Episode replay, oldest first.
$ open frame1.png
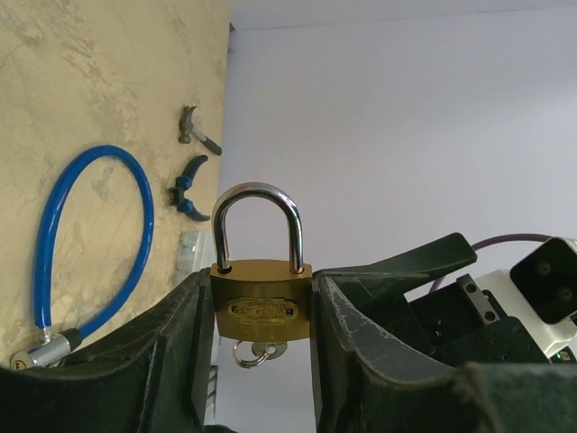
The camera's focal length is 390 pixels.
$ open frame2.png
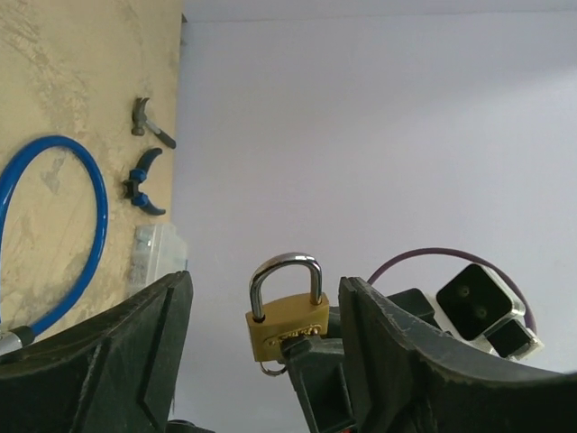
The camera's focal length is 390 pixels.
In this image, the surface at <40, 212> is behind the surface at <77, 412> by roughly 324 mm.
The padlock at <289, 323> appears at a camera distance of 167 mm.
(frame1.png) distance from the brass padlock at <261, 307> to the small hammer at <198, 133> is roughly 565 mm
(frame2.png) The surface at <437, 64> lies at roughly 821 mm from the camera.
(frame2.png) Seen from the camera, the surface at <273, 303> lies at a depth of 172 mm.
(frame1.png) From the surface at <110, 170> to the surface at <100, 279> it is 122 mm.
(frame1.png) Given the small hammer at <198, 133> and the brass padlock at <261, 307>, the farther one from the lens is the small hammer.
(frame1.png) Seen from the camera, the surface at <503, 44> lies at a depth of 779 mm.
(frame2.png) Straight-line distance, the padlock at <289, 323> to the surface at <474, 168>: 728 mm.
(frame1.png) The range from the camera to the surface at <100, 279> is 424 mm.
